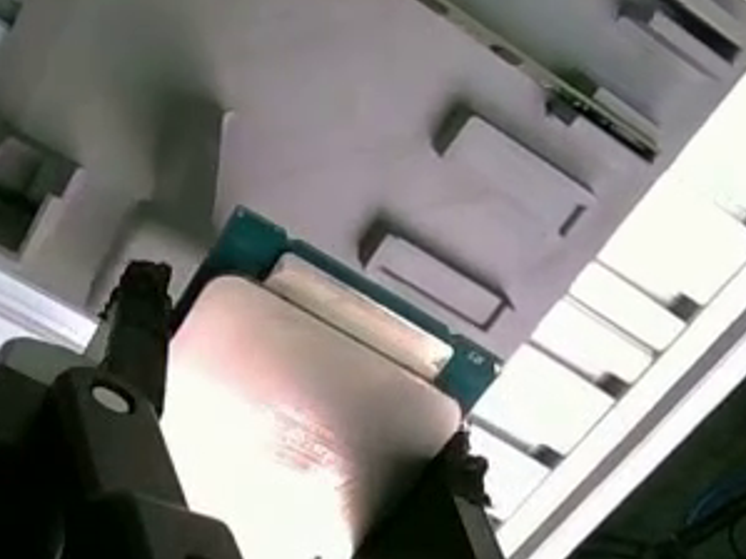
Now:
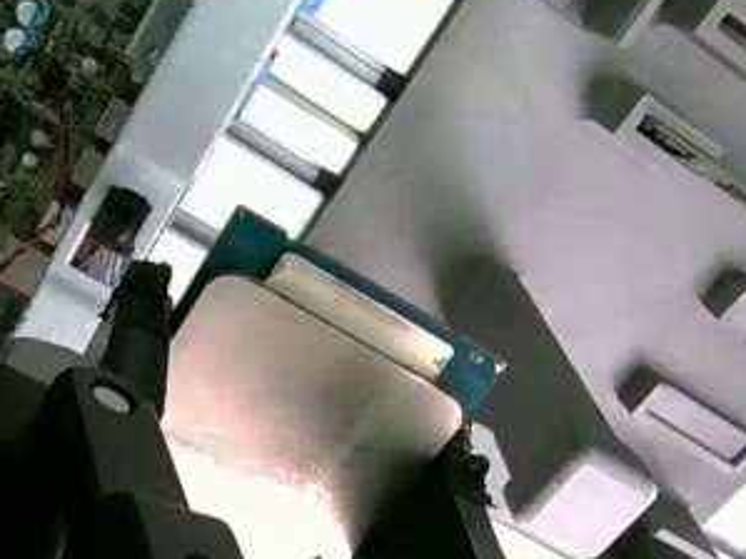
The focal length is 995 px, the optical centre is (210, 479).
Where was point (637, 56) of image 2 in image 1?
out of view
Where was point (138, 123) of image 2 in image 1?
out of view
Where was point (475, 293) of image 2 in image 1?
[178, 132]
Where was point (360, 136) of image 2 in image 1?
out of view
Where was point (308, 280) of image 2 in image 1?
moved
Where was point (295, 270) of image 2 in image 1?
moved
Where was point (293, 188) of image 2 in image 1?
out of view
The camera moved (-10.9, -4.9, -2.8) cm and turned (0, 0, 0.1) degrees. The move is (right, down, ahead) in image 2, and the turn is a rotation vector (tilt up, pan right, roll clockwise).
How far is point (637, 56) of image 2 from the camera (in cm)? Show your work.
Same point in image 1: out of view, so can't triangulate
Estimated depth ≈ 32.6 cm
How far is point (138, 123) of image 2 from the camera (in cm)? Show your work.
Same point in image 1: out of view, so can't triangulate
Estimated depth ≈ 18.2 cm
